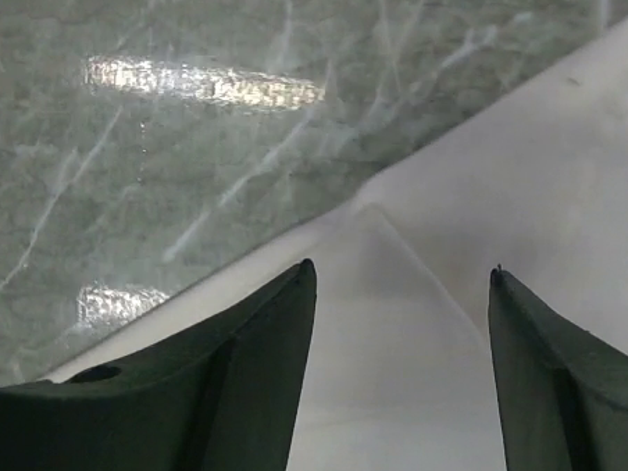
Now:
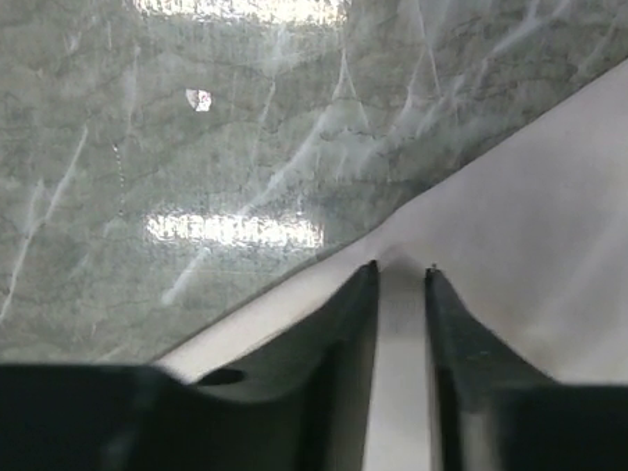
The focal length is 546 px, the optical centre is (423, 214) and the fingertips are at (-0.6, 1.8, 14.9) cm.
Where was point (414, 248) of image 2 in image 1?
[379, 215]
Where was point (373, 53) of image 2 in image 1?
[351, 62]
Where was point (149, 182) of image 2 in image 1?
[166, 154]
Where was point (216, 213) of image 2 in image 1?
[219, 181]
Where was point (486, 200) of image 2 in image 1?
[434, 177]
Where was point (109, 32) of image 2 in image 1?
[150, 34]
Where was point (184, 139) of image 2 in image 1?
[199, 120]
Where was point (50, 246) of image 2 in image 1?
[73, 205]
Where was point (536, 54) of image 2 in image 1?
[471, 70]
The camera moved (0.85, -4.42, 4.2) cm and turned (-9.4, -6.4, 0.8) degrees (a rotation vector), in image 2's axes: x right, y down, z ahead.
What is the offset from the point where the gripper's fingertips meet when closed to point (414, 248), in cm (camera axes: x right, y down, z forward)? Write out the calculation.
Match in image 1: (379, 215)
Lens distortion: small
Corrected for the turn = (379, 215) rotated by (9.4, 6.4, -0.8) degrees = (439, 125)
Disparity in y = 125 − 248 = -123 px
Pixels from centre = 125 − 214 = -89 px
Depth = (focal length × move down − pixels from centre × move ahead) ÷ disparity = (546 × (-4.42) − (-89) × 4.2) ÷ (-123) = (-2413.32 − (-373.8)) ÷ (-123) = -2039.52 ÷ (-123) = 16.6 cm
Right of the camera = (x − centre x) × depth ÷ focal length = (414 − 423) × 16.6 ÷ 546 = -0.3 cm
Down from the camera = (y − centre y) × depth ÷ focal length = (248 − 214) × 16.6 ÷ 546 = 1.0 cm
From the fingertips = (right, down, depth) − fingertips = (-0.3, 1.0, 16.6) − (-0.6, 1.8, 14.9) = (0.3, -0.8, 1.7) cm
Is that point where the fingertips would close? no
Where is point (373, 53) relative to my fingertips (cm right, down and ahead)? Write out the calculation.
Match in image 1: (351, 62)
Lens distortion: small
Corrected for the turn = (351, 62) rotated by (9.4, 6.4, -0.8) degrees = (407, -38)
Disparity in y = -38 − 53 = -91 px
Pixels from centre = -38 − 214 = -252 px
Depth = (focal length × move down − pixels from centre × move ahead) ÷ disparity = (546 × (-4.42) − (-252) × 4.2) ÷ (-91) = (-2413.32 − (-1058.4)) ÷ (-91) = -1354.92 ÷ (-91) = 14.9 cm
Right of the camera = (x − centre x) × depth ÷ focal length = (373 − 423) × 14.9 ÷ 546 = -1.4 cm
Down from the camera = (y − centre y) × depth ÷ focal length = (53 − 214) × 14.9 ÷ 546 = -4.4 cm
From the fingertips = (right, down, depth) − fingertips = (-1.4, -4.4, 14.9) − (-0.6, 1.8, 14.9) = (-0.8, -6.2, 0.0) cm
Is that point where the fingertips would close? no
